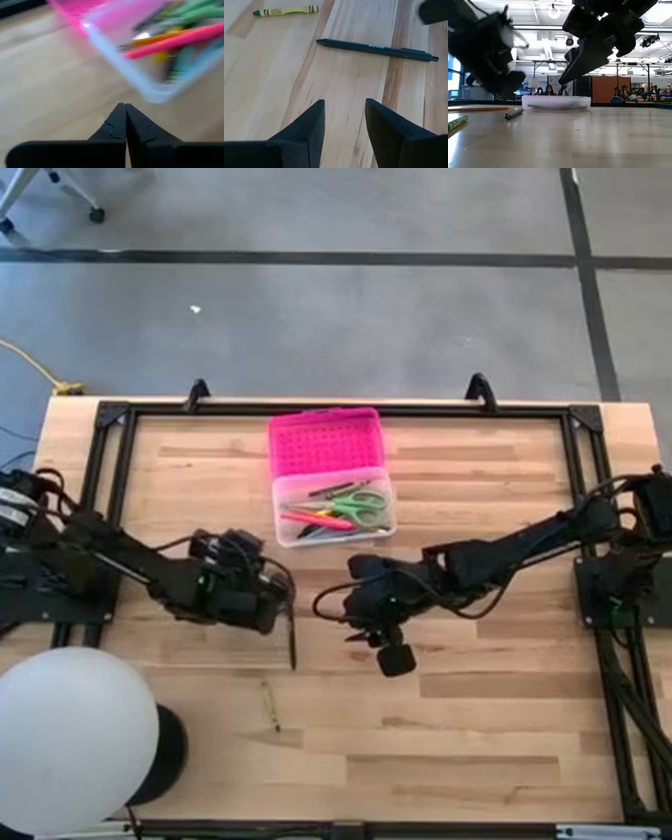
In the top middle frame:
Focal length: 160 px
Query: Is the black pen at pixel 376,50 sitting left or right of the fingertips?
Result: For the black pen at pixel 376,50, it's right.
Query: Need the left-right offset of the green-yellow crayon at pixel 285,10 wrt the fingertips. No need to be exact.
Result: Close to 7 centimetres to the left.
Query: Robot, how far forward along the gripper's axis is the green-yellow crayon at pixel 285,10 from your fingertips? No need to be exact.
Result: Around 14 centimetres to go.
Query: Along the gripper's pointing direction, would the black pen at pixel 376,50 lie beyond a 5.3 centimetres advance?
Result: Yes.
